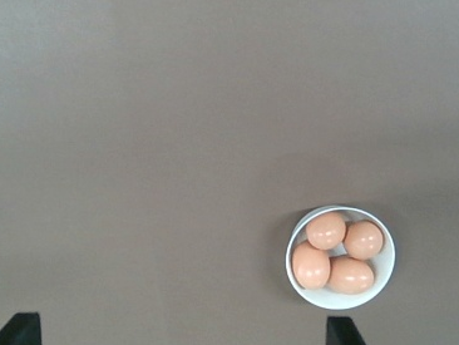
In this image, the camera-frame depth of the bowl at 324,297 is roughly 53.0 cm.
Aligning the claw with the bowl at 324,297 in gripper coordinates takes 12.8 cm right and 14.4 cm down.
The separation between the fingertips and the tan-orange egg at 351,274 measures 37.5 cm.
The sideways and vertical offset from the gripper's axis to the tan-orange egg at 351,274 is 15.1 cm right and 10.8 cm down.
